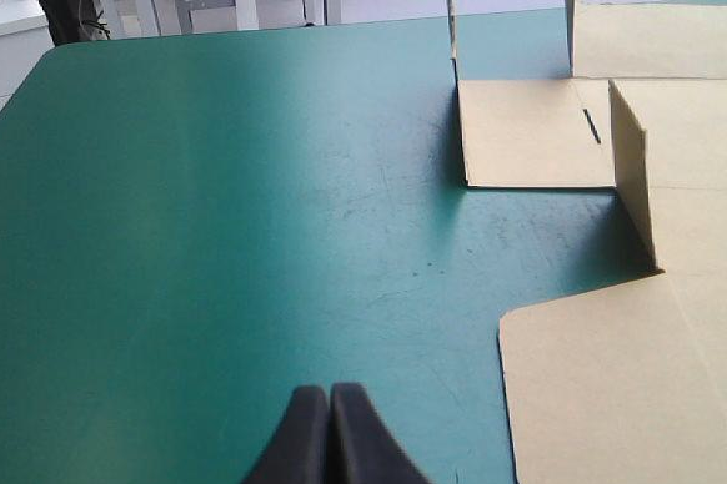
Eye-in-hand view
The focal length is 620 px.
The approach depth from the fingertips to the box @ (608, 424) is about 15 centimetres.
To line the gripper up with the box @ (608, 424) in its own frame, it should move 14 centimetres to the right and 10 centimetres down.
